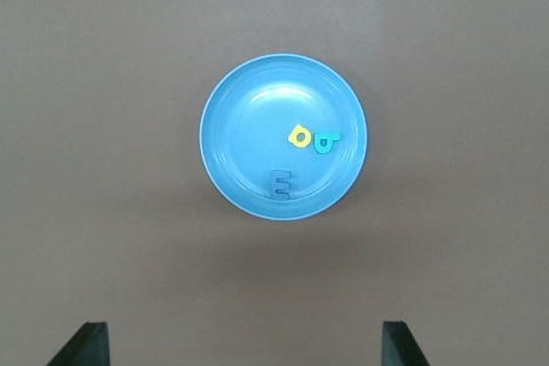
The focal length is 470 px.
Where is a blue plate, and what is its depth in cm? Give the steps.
Pixel: (285, 134)
Endpoints: (200, 136), (366, 136)
Size in the image = 366 − 200 = 166 px
True size ≈ 19.7 cm
Distance = focal length × true size / size in the image = 470 × 19.7 / 166 = 55.8 cm
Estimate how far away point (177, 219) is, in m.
0.589
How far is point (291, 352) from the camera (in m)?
0.607
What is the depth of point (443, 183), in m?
0.571
